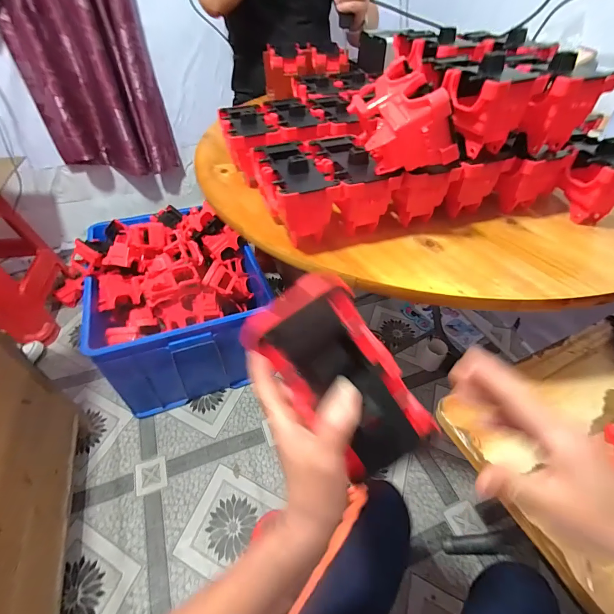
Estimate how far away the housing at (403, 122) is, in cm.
40.9
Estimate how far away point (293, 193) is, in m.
0.418
